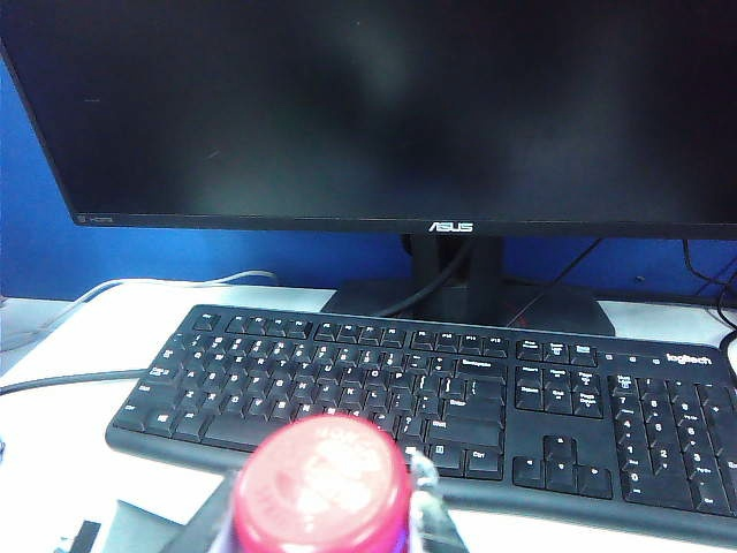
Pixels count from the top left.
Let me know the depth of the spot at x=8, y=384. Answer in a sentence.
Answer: It's about 47.0 centimetres away.
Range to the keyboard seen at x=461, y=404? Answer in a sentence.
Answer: It's 37.2 centimetres away.
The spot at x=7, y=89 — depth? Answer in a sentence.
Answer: That's 52.6 centimetres.
